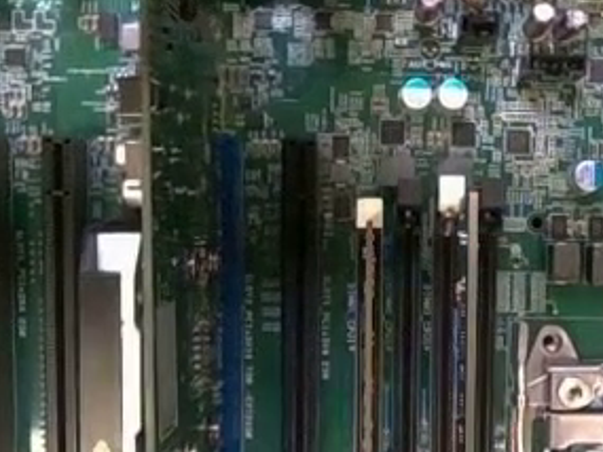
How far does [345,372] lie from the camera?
22.3 cm

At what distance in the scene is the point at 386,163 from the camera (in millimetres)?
221

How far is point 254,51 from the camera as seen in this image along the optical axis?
22.8 centimetres

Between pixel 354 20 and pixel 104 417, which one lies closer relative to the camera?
pixel 104 417

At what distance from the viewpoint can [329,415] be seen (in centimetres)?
22.3

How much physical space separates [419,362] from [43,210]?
10.5 centimetres

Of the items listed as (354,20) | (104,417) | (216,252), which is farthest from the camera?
(354,20)

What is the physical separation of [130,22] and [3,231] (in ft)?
0.21

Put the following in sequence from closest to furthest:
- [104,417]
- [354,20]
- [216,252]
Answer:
[104,417], [216,252], [354,20]

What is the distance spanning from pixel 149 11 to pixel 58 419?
0.379 feet

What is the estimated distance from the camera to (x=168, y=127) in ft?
0.55

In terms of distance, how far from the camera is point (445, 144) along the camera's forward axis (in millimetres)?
222

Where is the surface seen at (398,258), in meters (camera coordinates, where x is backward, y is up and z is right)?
(-0.217, -0.009, 0.026)

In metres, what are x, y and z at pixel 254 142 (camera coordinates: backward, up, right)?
(-0.227, 0.022, -0.012)

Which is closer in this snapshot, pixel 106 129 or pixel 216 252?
pixel 216 252

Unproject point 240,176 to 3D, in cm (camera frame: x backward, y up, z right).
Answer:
(-22.6, 1.3, -1.6)

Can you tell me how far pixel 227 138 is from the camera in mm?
221

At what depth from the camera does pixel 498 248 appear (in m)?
0.22

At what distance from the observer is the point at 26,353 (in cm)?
22.9

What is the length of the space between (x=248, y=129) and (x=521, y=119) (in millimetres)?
73

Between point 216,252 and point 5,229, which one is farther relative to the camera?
point 5,229

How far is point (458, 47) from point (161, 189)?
9.9 centimetres

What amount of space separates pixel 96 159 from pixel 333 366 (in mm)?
83
